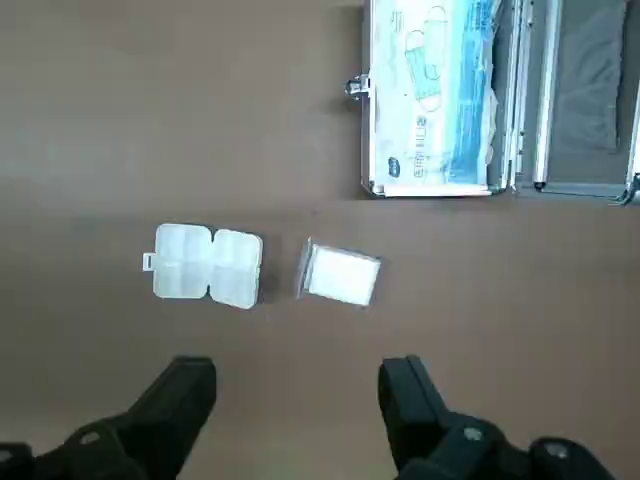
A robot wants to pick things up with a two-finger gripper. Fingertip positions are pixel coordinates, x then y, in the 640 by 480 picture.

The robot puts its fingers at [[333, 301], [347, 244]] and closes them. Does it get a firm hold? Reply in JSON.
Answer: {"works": true}

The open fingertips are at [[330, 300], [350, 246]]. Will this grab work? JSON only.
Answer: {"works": true}

